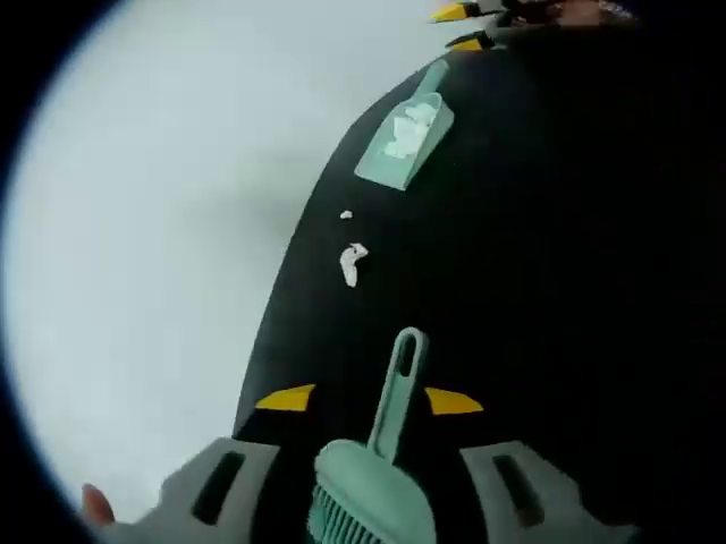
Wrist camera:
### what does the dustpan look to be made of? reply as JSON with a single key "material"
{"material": "plastic"}

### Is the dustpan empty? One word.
No

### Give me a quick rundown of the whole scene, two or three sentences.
A pale green brush sits at the near gripper's jaws, over a black surface with a curved edge. Farther up is a matching dustpan holding white scraps, with a couple more white bits lying on the surface below it. Part of what looks like another yellow-tipped gripper shows at the top, and the area to the left is whitish.

### Say how far pixel (219, 315) is from the green dustpan at pixel (403, 143). In centimeters, please.
45.6 centimeters

### How far does the green dustpan at pixel (403, 143) lie from the point of view of this shot in centimeters?
26.8 centimeters

### Does the camera see the black tabletop at pixel (546, 285) from a shorter distance than pixel (336, 290)?
Yes

### is pixel (360, 95) further away than 97 centimeters from cam
No

